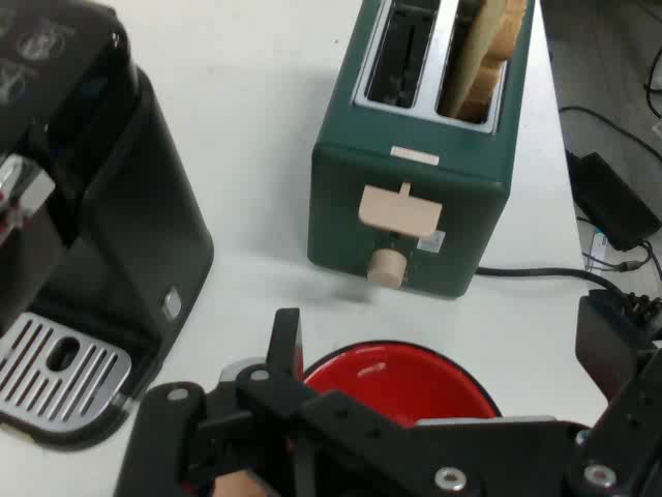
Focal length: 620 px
deeper object, the toaster at (x=415, y=185) vs the surface at (x=582, y=137): the surface at (x=582, y=137)
red bowl position in the image: (x=405, y=387)
estimated 3D distance, the surface at (x=324, y=36) to the surface at (x=197, y=364): 38.0 centimetres
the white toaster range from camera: not in frame
the surface at (x=243, y=310) distance to camera: 50.6 centimetres
closer one (the coffee machine, the surface at (x=637, y=263)): the coffee machine
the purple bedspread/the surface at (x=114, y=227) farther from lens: no purple bedspread in this image
